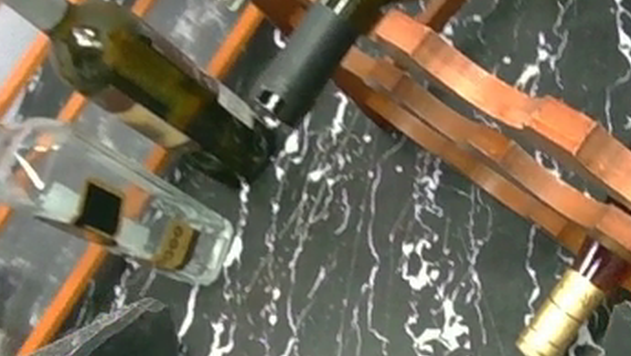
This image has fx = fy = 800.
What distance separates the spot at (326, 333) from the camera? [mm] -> approximately 628 millimetres
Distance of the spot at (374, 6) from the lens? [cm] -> approximately 38.2 centimetres
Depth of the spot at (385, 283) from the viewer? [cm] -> approximately 61.8 centimetres
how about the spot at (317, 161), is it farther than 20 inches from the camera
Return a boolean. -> true
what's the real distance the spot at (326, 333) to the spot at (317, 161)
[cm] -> approximately 16.0 centimetres
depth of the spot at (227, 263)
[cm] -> approximately 71.8 centimetres
